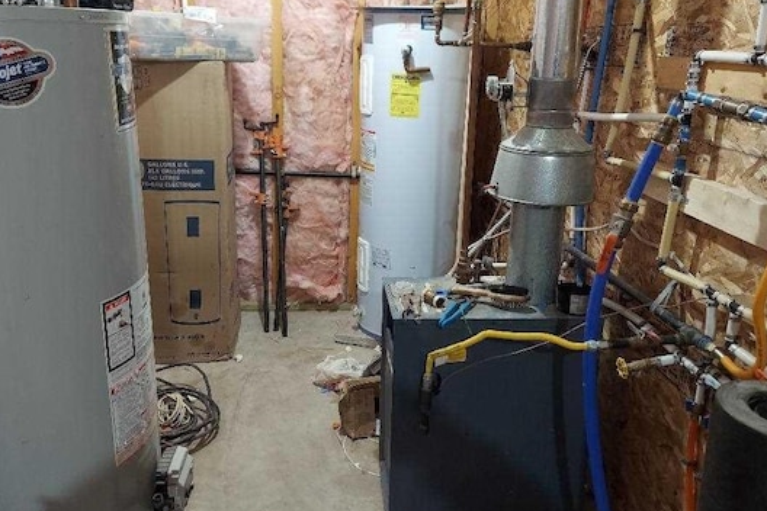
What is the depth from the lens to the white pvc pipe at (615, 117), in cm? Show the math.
Opposite edges: (576, 116), (664, 118)
True size across the view ≈ 23.1 cm
Size in the image = √((664 - 576)² + (118 - 116)²) = 88 px
Focal length ≈ 620 px
Depth = focal length × true size / size in the image = 620 × 23.1 / 88 = 162.8 cm
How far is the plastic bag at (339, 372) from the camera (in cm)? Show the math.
Opposite edges: (314, 371), (364, 371)
True size across the view ≈ 22.6 cm
Size in the image = 364 - 314 = 50 px
Depth = focal length × true size / size in the image = 620 × 22.6 / 50 = 280.2 cm
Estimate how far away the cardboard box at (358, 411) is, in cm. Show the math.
Opposite edges: (360, 377), (357, 439)
True size across the view ≈ 23.5 cm
Size in the image = √((360 - 357)² + (439 - 377)²) = 62 px
Depth = focal length × true size / size in the image = 620 × 23.5 / 62 = 235.0 cm
